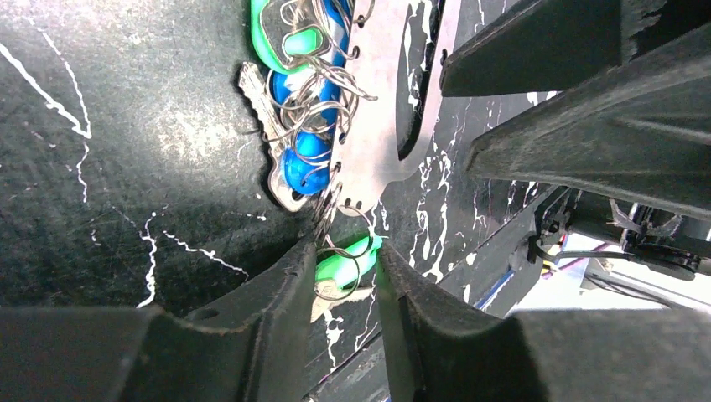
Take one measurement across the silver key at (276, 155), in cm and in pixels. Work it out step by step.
Physical size: about 5.4 cm
Opposite edges: (246, 62), (294, 211)
Size in the image = sqrt((294 - 246)^2 + (211 - 62)^2) = 157 px
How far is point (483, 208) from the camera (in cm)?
26.6
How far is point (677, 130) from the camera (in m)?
0.09
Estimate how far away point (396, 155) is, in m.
0.17
